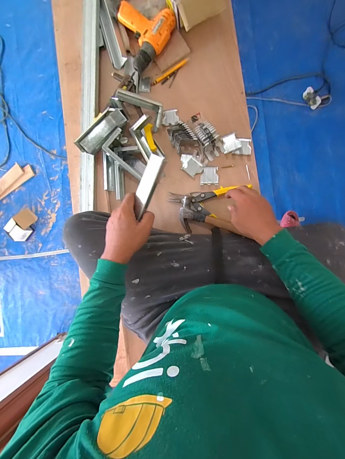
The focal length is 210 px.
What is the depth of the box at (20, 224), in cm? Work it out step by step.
Edges: (34, 213), (10, 237)
True size ~ 24.4 cm
Size in pixels = sqrt((34 - 10)**2 + (237 - 213)**2) = 34 px
Depth = focal length * true size / size in pixels = 210 * 24.4 / 34 = 150.7 cm
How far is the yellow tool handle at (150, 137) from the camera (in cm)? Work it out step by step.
Edges: (148, 123), (153, 152)
True size ~ 9.0 cm
Size in pixels = sqrt((153 - 148)**2 + (152 - 123)**2) = 29 px
Depth = focal length * true size / size in pixels = 210 * 9.0 / 29 = 65.2 cm
